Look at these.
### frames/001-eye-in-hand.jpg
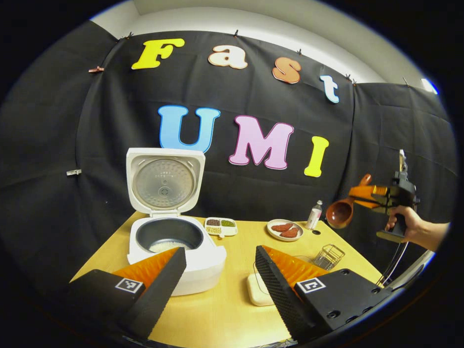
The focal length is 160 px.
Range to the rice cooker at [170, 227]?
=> ~497 mm
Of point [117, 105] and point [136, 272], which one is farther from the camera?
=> point [117, 105]
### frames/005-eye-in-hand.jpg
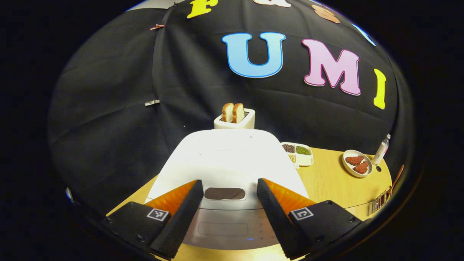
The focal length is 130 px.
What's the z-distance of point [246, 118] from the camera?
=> ~455 mm
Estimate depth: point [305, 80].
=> ~468 mm
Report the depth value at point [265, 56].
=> ~480 mm
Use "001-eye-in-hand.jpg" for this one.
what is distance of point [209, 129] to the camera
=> ~800 mm
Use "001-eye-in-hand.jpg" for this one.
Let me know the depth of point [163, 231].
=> ~487 mm
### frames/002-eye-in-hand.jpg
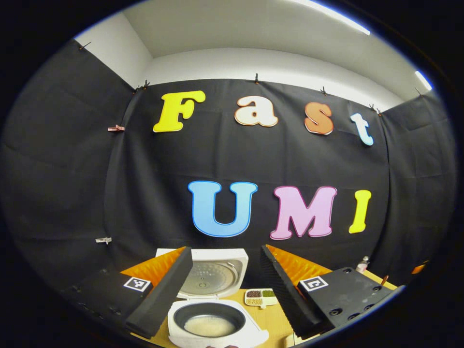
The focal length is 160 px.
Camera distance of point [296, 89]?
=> ~789 mm
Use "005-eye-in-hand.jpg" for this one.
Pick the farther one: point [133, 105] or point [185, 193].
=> point [133, 105]
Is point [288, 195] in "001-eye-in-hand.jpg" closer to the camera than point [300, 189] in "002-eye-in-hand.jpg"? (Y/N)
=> N
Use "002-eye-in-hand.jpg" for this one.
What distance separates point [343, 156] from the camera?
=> ~721 mm
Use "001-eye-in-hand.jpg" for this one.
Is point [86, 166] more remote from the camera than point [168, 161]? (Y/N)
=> Y
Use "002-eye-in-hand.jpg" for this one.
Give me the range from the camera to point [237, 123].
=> ~780 mm
